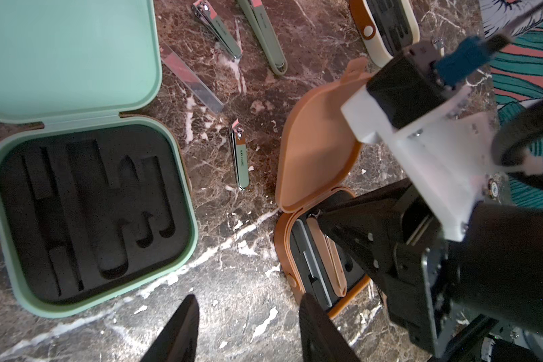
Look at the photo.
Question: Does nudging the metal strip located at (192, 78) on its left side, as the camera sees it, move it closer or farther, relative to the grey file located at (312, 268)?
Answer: closer

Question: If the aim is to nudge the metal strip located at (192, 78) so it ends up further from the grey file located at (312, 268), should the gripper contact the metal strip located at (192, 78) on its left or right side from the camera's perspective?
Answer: right

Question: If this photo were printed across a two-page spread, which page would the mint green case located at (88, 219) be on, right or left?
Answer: left

